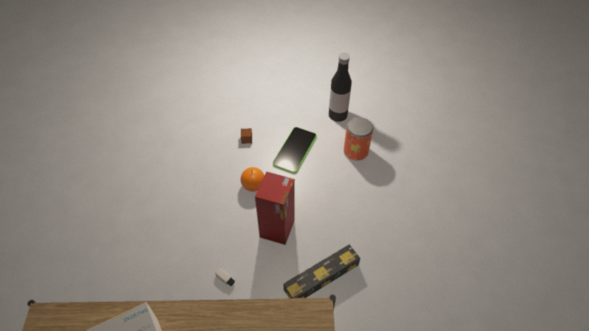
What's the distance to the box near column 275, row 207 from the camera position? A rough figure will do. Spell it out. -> One hundred nine centimetres.
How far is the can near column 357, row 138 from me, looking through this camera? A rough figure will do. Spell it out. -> One hundred thirty centimetres.
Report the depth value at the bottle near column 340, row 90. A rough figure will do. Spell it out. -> One hundred thirty-seven centimetres.
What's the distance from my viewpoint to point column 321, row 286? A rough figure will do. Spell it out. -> One hundred fourteen centimetres.
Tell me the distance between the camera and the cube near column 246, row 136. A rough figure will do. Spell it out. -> One hundred forty centimetres.
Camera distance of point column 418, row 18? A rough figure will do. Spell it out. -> One hundred seventy-nine centimetres.
